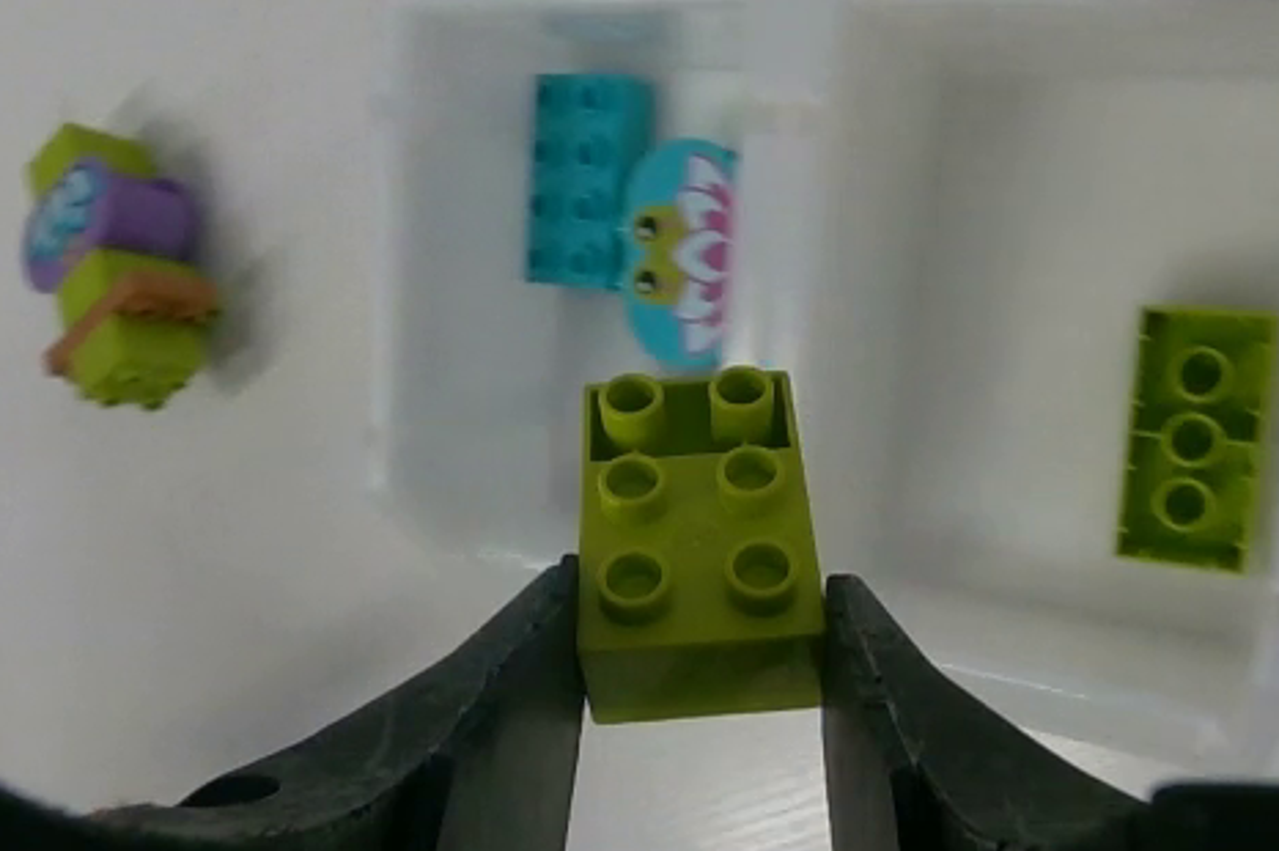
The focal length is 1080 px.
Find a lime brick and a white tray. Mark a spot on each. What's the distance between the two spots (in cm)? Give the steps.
Lime brick: at (701, 621), depth ≈ 13.4 cm
White tray: at (1055, 91), depth ≈ 28.1 cm
Difference in the image plane ≈ 14.5 cm
Depth difference = 28.1 − 13.4 = 14.7 cm
Total distance = √(difference in the image plane² + depth difference²) = √(14.5² + 14.7²) = 20.6 cm
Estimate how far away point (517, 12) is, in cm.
26.6
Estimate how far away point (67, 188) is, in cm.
39.8
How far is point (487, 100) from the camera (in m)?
0.307
